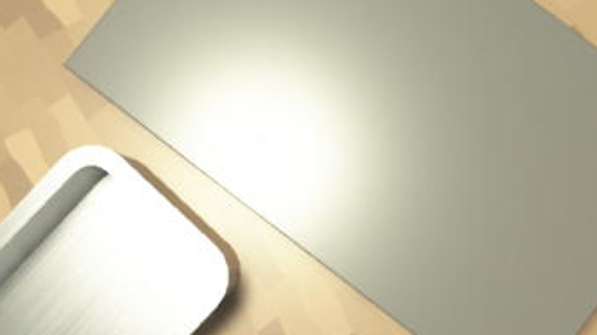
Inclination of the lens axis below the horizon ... 86°
